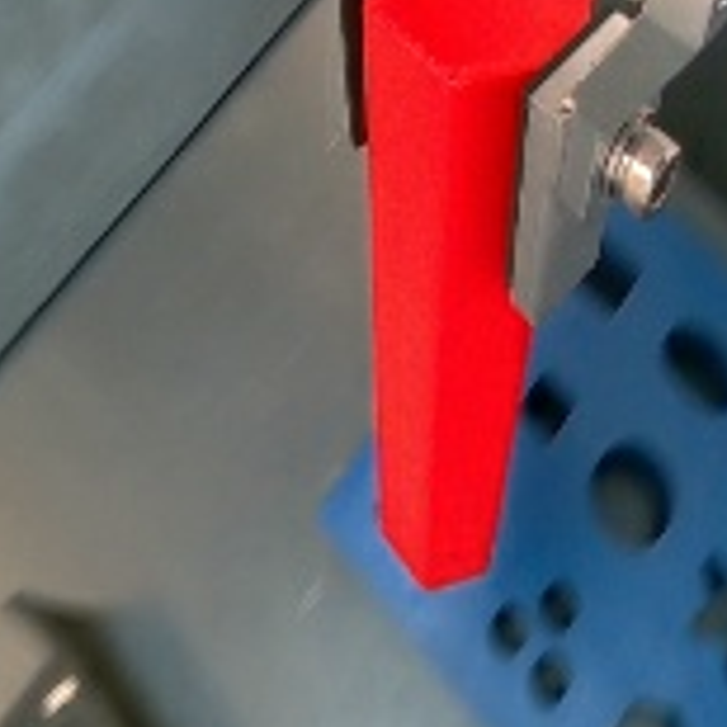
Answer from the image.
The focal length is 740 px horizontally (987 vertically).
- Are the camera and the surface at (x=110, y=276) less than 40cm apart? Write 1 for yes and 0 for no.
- 0
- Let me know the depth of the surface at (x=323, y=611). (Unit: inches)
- 17.5in.
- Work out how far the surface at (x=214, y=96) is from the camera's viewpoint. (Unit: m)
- 0.543m.
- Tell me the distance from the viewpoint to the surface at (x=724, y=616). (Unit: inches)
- 15.5in.
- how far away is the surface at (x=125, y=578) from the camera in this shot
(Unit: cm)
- 47.3cm.
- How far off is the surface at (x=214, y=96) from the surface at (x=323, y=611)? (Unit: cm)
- 28.8cm.
